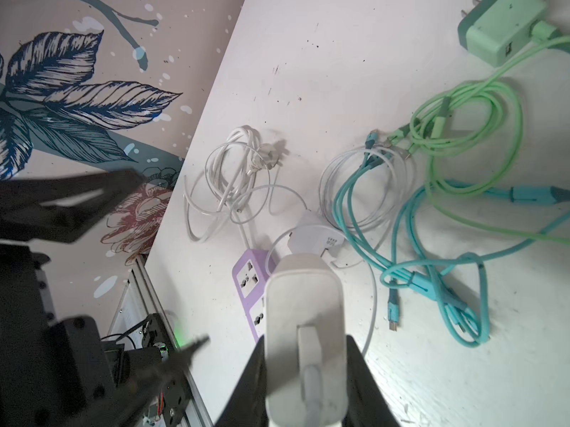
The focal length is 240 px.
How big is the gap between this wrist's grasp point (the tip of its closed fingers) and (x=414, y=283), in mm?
138

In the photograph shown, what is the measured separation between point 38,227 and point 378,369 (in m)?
0.265

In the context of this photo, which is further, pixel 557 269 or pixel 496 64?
pixel 496 64

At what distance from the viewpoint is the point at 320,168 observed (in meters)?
0.302

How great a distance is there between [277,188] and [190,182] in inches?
11.32

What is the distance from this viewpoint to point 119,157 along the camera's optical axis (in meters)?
0.588

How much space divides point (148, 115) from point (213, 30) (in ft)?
0.830

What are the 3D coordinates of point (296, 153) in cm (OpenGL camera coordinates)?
(1.8, 7.9, -33.9)

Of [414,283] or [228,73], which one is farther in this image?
[228,73]

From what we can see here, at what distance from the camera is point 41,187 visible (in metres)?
0.135

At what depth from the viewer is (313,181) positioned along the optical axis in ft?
1.009

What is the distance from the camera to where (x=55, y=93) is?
495 millimetres

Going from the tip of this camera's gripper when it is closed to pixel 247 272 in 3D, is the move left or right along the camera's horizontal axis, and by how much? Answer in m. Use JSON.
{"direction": "left", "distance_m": 0.055}

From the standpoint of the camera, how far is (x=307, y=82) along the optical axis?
13.93 inches

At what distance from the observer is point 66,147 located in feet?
1.741

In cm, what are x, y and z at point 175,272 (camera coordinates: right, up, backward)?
(-22.1, -11.4, -51.8)

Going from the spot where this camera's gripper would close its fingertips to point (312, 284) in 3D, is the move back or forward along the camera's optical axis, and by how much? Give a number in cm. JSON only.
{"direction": "back", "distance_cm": 1.7}

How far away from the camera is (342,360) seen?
0.241 ft

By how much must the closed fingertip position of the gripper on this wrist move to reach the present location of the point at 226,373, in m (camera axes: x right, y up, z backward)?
(-0.088, -0.163, -0.255)

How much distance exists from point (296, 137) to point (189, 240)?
0.304 metres

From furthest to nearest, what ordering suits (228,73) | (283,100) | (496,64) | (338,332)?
(228,73), (283,100), (496,64), (338,332)

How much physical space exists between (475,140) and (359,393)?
0.650ft

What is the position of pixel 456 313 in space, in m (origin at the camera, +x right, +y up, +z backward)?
(0.130, -0.071, -0.171)

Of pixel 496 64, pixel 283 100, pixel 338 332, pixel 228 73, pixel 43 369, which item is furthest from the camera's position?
pixel 228 73

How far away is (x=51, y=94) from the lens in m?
0.493

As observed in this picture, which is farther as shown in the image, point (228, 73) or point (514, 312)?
point (228, 73)
